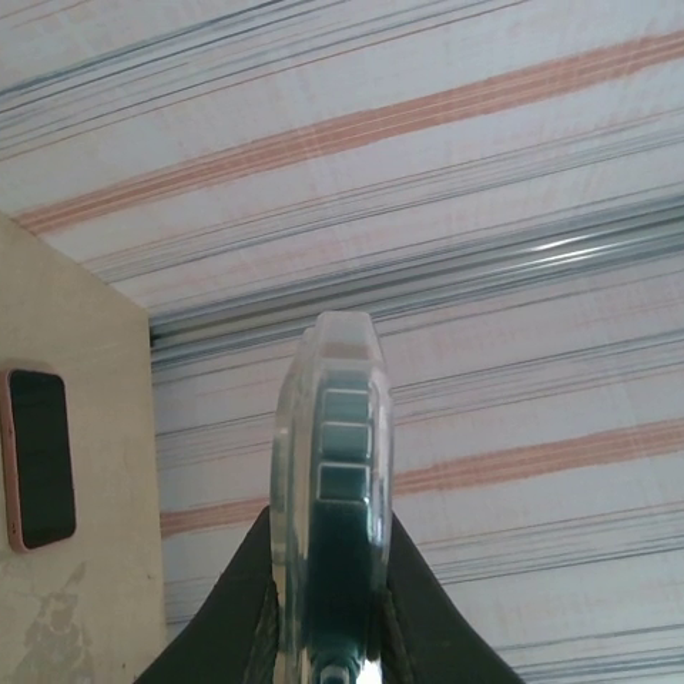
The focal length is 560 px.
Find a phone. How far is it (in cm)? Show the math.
Pixel: (30, 395)
Edge pixels: (30, 370), (43, 545)
Apparent span = sqrt((43 - 30)^2 + (545 - 370)^2) = 175 px
Physical span ≈ 14.6 cm
Distance = focal length * physical span / apparent span = 560 * 14.6 / 175 = 46.7 cm
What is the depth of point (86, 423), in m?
0.561
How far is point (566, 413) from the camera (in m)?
0.670
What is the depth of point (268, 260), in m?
0.672
